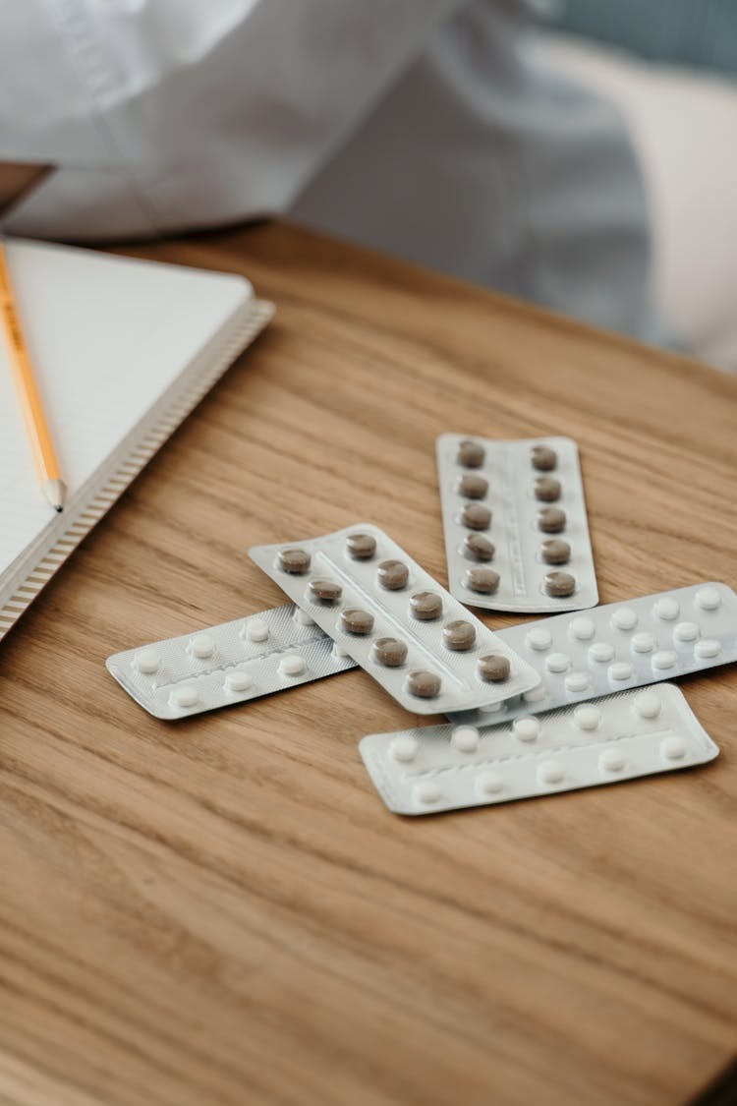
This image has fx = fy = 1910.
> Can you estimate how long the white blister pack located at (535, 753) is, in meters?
around 0.091 m
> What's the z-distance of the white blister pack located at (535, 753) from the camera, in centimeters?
around 51.9 cm
